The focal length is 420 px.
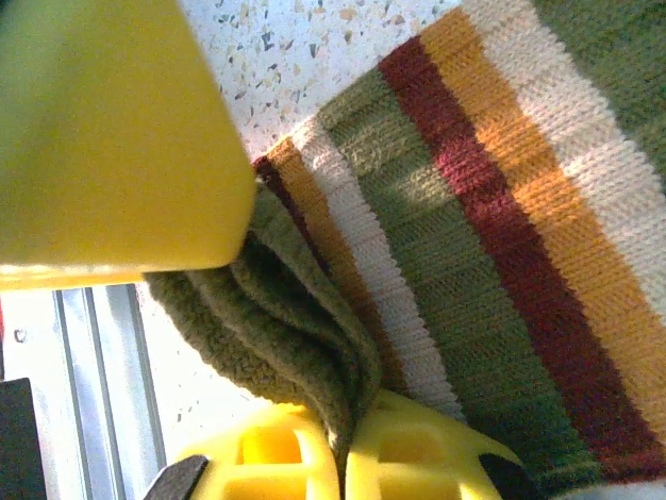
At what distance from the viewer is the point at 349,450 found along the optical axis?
64mm

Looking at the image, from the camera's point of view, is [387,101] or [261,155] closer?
[387,101]

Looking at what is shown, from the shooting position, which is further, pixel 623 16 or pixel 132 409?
pixel 132 409

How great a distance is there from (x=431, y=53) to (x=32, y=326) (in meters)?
0.234

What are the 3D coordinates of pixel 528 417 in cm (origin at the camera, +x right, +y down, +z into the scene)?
(3.6, 3.1, 7.6)

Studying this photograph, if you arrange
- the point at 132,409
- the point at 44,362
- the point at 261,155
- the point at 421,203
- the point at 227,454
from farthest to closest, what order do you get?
the point at 44,362
the point at 132,409
the point at 261,155
the point at 421,203
the point at 227,454

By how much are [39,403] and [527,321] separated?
0.237m

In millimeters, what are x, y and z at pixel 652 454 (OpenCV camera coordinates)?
(53, 34, 67)

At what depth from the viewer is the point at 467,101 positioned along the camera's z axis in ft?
0.264

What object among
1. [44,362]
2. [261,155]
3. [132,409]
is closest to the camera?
[261,155]

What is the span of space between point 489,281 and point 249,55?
0.313 feet

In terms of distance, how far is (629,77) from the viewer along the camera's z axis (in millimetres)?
67

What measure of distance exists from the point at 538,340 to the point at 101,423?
0.601 feet

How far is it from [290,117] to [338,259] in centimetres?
4.5

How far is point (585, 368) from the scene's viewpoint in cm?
7.1

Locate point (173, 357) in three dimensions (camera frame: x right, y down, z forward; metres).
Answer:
(-0.057, 0.039, 0.148)

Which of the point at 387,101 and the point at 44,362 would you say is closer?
the point at 387,101

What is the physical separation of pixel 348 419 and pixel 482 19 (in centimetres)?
7.9

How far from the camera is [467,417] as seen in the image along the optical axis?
0.269 feet

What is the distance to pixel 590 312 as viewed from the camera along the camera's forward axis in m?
0.070

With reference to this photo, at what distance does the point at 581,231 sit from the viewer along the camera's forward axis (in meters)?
0.071

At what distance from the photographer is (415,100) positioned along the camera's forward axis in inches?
3.39

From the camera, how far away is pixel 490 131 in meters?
0.078
